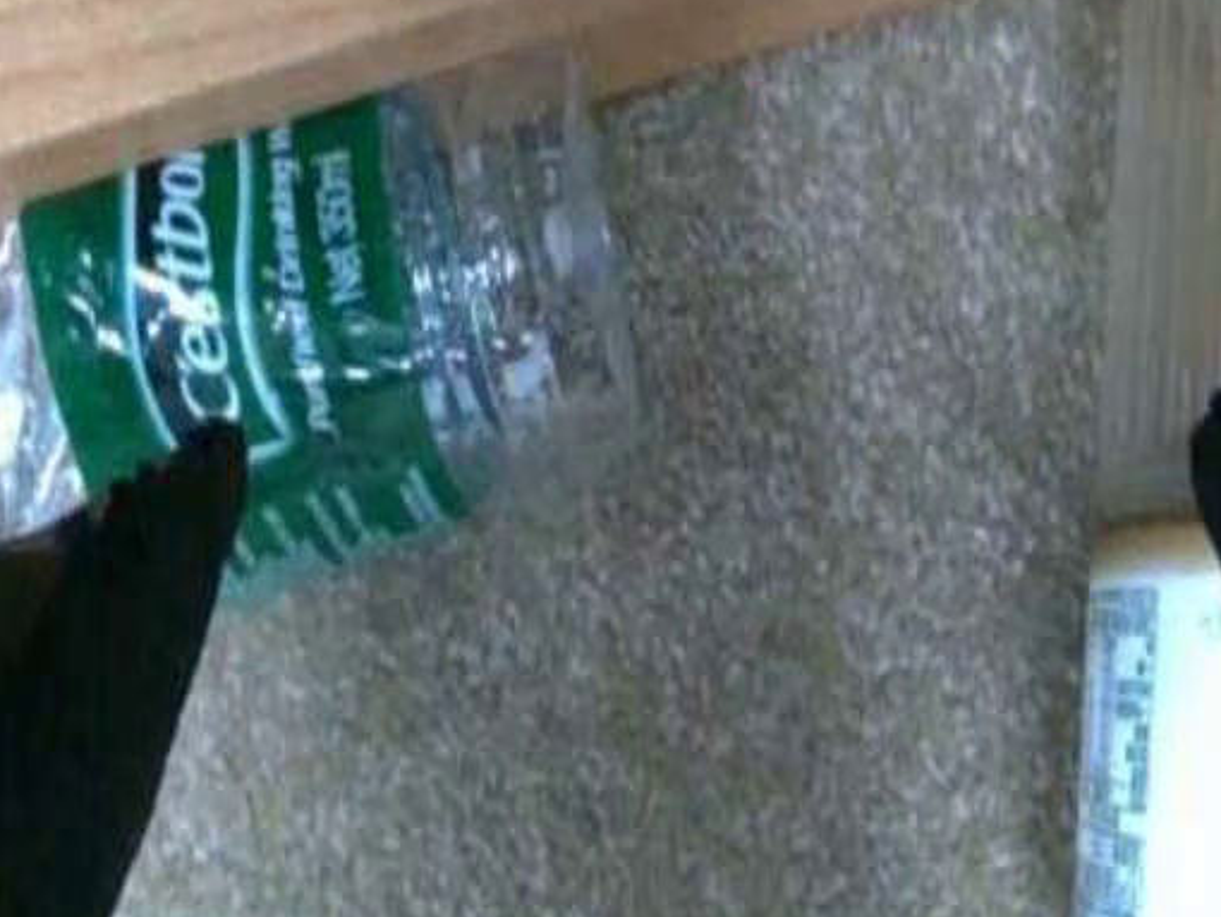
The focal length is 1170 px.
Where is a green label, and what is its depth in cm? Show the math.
Position in the image: (219, 281)
Endpoints: (62, 418), (412, 317)
Apparent span = sqrt((412 - 62)**2 + (418 - 317)**2) = 364 px
Real span ~ 5.3 cm
Distance from the camera = focal length * real span / apparent span = 1170 * 5.3 / 364 = 17.0 cm
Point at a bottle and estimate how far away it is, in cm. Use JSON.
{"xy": [379, 281], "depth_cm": 16.5}
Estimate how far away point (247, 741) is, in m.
0.221
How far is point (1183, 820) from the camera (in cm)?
16.7
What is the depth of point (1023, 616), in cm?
21.5
